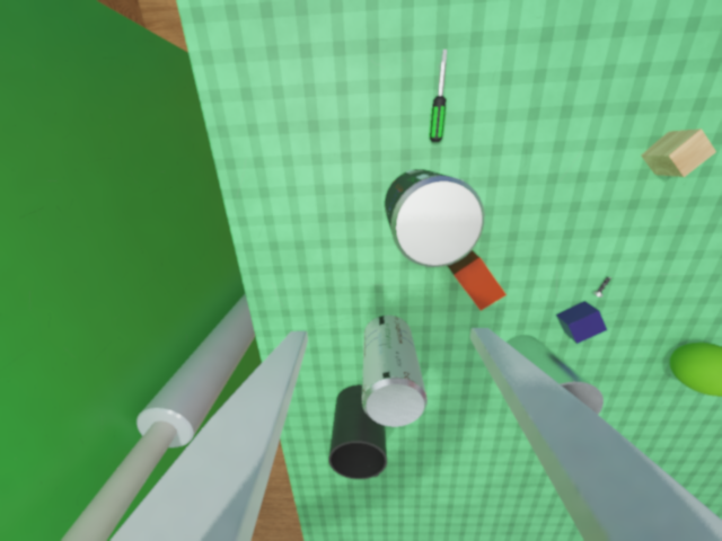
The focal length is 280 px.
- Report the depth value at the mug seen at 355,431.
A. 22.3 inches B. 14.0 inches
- B
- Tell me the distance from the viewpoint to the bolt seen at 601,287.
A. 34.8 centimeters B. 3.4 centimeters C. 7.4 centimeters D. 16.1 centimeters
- A
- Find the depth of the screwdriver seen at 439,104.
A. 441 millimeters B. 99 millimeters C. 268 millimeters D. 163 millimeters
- C
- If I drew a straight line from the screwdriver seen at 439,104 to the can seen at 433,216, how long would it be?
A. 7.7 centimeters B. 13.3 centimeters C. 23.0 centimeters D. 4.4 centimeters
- B
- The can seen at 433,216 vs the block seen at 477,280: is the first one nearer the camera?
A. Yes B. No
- A
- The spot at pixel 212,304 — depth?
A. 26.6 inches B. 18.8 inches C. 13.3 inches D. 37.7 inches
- A
